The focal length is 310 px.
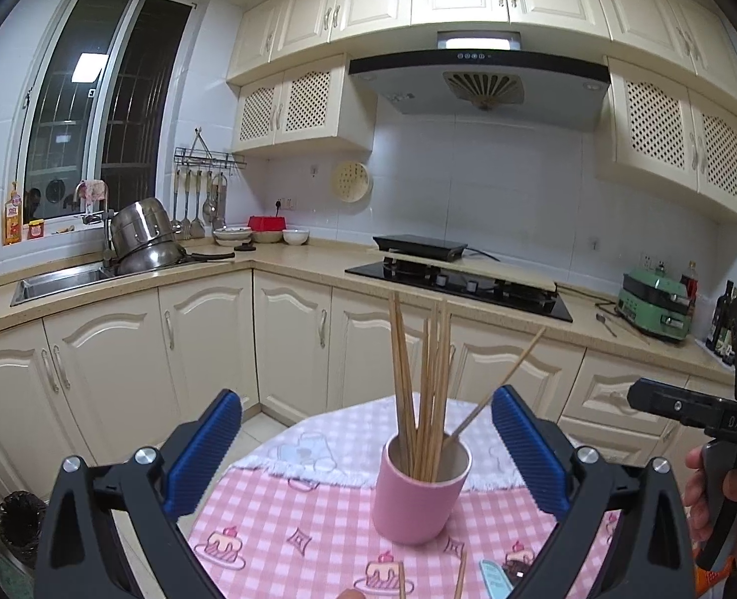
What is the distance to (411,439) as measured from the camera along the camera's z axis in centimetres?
27.1

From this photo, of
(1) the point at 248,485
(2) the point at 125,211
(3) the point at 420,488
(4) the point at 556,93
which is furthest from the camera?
(2) the point at 125,211

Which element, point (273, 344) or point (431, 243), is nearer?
point (431, 243)

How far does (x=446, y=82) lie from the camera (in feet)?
3.017

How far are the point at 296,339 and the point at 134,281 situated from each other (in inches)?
25.31

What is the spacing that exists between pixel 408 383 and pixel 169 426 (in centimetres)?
111.0

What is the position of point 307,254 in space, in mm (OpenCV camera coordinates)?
(-283, -213, 1400)

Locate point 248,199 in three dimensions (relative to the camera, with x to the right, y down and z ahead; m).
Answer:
(-0.746, -0.624, 1.735)

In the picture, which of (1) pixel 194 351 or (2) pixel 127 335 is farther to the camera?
(1) pixel 194 351

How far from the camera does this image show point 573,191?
1.034 m

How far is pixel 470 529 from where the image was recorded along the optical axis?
253 millimetres

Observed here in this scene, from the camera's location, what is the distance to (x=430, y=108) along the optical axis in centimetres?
119.0

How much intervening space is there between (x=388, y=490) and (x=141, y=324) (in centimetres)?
94.2

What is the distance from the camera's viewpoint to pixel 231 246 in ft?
4.810

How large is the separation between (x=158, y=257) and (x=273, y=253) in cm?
54.2

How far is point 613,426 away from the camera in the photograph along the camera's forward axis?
63.8 cm

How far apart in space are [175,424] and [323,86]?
157.9 cm

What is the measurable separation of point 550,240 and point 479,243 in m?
0.327

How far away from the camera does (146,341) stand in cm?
81.2

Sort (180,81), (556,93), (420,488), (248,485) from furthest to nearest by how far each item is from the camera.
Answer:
(180,81), (556,93), (248,485), (420,488)

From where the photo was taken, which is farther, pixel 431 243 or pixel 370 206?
pixel 370 206

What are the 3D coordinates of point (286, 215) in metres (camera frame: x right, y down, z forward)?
(-0.504, -0.522, 1.798)

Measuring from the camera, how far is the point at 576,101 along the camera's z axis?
2.336ft
